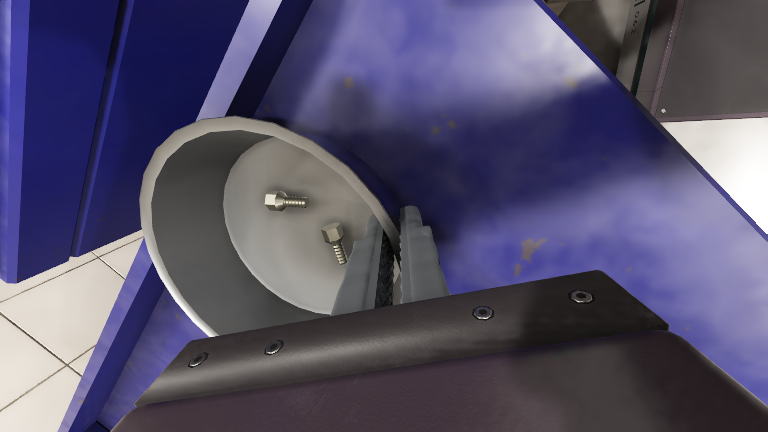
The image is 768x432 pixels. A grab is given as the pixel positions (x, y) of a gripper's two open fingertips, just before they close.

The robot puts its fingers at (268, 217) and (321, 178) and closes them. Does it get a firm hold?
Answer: Yes

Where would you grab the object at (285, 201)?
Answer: [[293, 176], [293, 221]]

